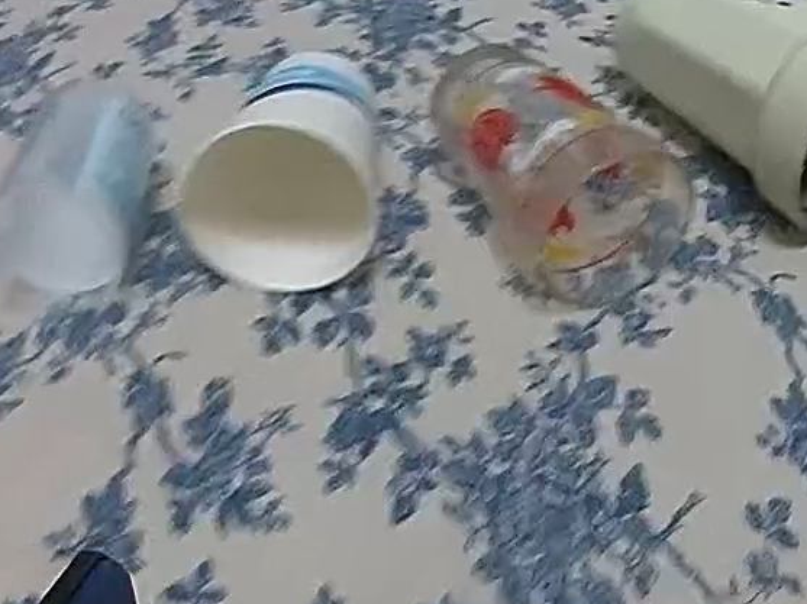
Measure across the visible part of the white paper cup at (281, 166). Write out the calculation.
Physical size ≈ 6.9 cm
Edges: (232, 120), (373, 253)
Size in pixels = √((373 − 232)² + (253 − 120)²) = 194 px
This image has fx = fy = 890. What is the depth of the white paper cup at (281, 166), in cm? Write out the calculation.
Distance = focal length × physical size / size in pixels = 890 × 6.9 / 194 = 31.7 cm
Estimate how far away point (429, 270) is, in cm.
33.8
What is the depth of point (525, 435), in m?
0.287
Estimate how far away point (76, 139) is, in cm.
30.1
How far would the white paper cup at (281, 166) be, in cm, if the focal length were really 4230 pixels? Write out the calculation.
Distance = focal length × physical size / size in pixels = 4230 × 6.9 / 194 = 150.4 cm
